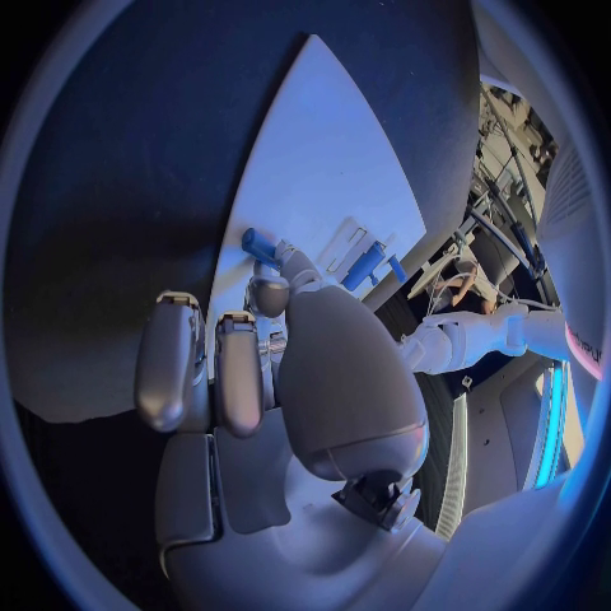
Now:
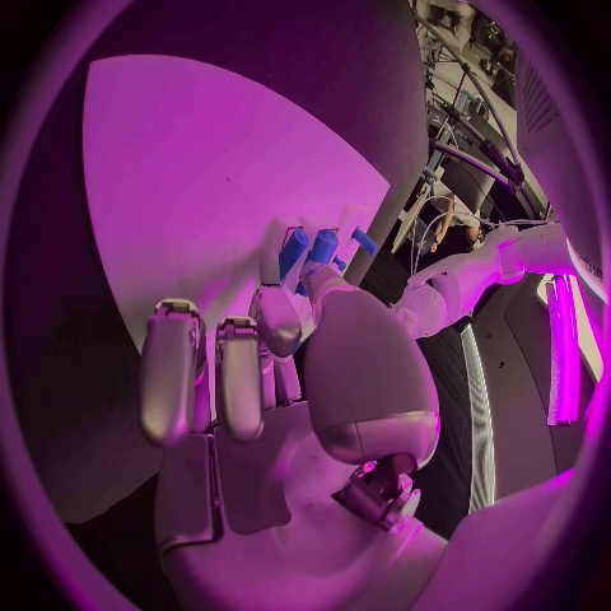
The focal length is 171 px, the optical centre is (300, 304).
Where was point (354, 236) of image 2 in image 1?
[390, 261]
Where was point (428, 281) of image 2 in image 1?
[440, 326]
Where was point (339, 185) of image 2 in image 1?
[394, 214]
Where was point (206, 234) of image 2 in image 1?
[313, 201]
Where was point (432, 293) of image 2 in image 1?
[441, 335]
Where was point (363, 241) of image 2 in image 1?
[396, 268]
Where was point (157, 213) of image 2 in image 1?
[296, 165]
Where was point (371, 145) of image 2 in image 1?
[422, 193]
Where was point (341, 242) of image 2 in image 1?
[383, 259]
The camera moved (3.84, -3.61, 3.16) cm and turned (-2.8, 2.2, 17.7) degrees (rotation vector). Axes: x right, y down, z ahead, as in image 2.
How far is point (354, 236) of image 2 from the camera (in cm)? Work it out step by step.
Same point in image 1: (390, 261)
Lens distortion: too large to triangulate
Depth by eye ≈ 25.6 cm
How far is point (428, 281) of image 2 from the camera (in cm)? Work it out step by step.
Same point in image 1: (440, 326)
Lens distortion: too large to triangulate
Depth by eye ≈ 32.6 cm
